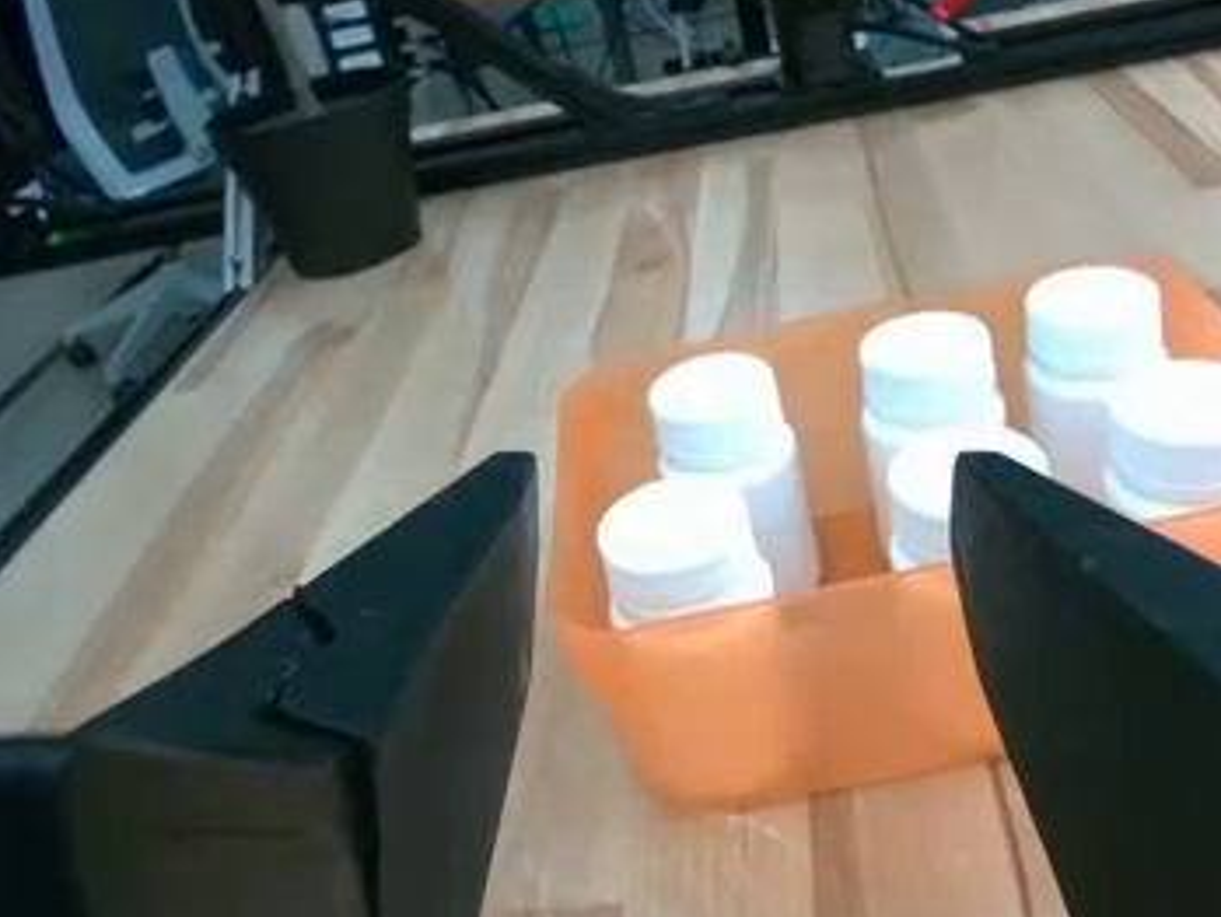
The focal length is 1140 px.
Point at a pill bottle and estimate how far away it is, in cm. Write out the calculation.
Pixel: (680, 554)
Edges: (603, 561), (751, 532)
Size in the image = √((751 - 603)² + (561 - 532)²) = 151 px
Real size ≈ 3.4 cm
Distance from the camera = focal length × real size / size in the image = 1140 × 3.4 / 151 = 25.7 cm
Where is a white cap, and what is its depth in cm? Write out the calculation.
Pixel: (1093, 306)
Edges: (1026, 322), (1159, 322)
Size in the image = 1159 - 1026 = 133 px
Real size ≈ 3.1 cm
Distance from the camera = focal length × real size / size in the image = 1140 × 3.1 / 133 = 26.6 cm
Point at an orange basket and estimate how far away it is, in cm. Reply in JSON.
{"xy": [781, 698], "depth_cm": 25.4}
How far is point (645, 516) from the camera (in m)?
0.268
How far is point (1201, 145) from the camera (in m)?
0.570
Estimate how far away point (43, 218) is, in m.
0.841
